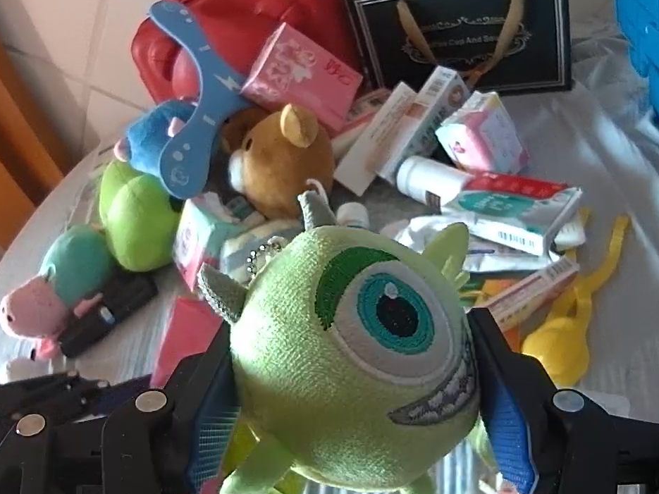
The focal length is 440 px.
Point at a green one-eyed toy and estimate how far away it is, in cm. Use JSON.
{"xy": [351, 335], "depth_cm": 8.7}
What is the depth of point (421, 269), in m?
0.104
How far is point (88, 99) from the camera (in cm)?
80.7
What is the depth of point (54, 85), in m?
0.775
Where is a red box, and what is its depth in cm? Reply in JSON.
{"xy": [292, 68], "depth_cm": 44.4}
